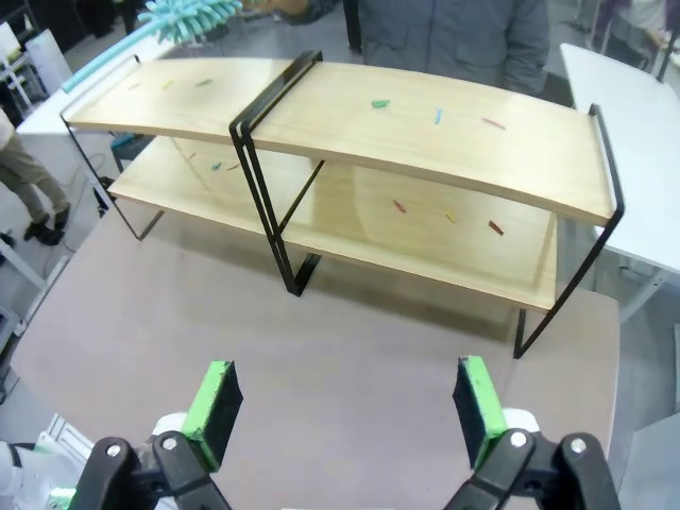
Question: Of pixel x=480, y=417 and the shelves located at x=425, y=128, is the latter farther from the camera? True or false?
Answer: true

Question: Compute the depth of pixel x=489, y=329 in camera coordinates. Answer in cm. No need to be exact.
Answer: around 61 centimetres

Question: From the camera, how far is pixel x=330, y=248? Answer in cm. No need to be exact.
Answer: around 53 centimetres

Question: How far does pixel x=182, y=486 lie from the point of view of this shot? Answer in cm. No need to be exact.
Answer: around 7 centimetres

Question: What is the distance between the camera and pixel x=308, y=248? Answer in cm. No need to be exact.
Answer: around 54 centimetres

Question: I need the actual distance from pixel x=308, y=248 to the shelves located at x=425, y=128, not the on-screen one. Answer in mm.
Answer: around 237 millimetres

